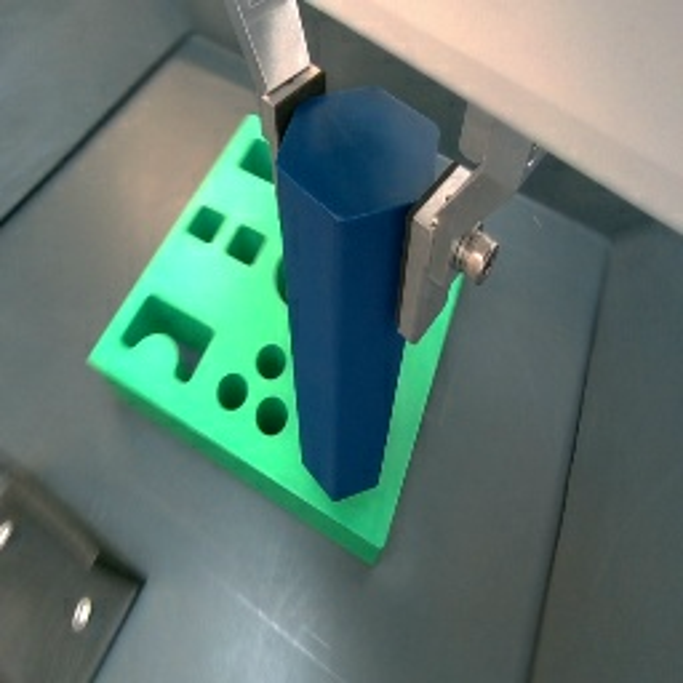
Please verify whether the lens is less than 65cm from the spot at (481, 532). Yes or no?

Yes.

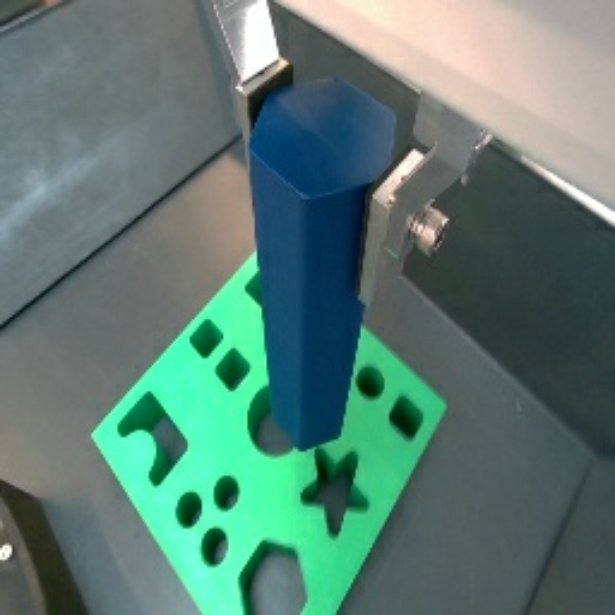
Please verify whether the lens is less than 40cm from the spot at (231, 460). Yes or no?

Yes.

